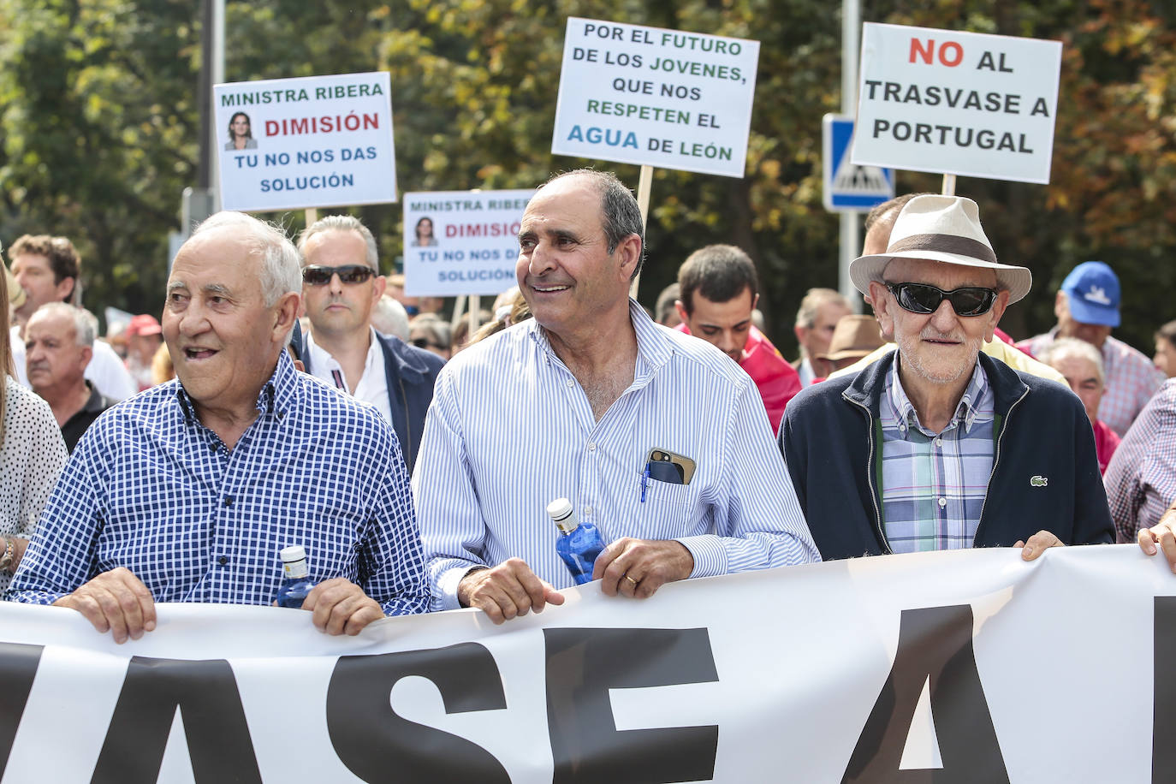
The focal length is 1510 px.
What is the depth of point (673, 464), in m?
3.578
